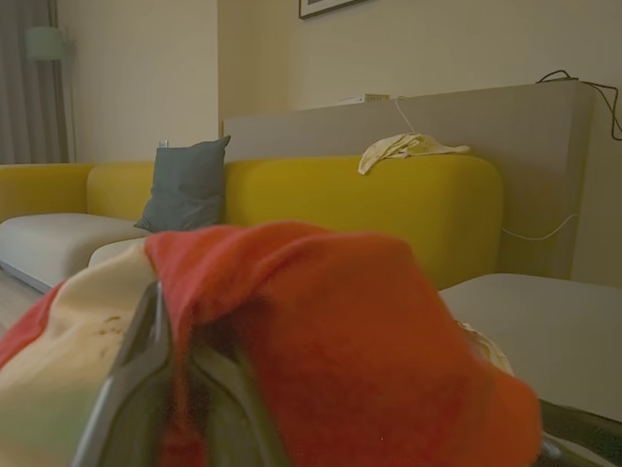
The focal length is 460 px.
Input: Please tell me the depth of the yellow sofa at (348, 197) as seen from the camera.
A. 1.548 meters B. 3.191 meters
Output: A
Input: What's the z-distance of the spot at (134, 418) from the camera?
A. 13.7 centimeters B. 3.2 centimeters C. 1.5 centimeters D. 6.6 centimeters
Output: D
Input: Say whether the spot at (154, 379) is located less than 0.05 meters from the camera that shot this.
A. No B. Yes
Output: A
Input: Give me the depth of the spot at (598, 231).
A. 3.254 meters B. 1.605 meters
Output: B
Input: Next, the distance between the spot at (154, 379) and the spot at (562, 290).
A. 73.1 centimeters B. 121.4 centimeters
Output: B
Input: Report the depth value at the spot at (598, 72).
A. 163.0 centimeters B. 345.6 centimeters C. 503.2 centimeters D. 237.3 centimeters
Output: A
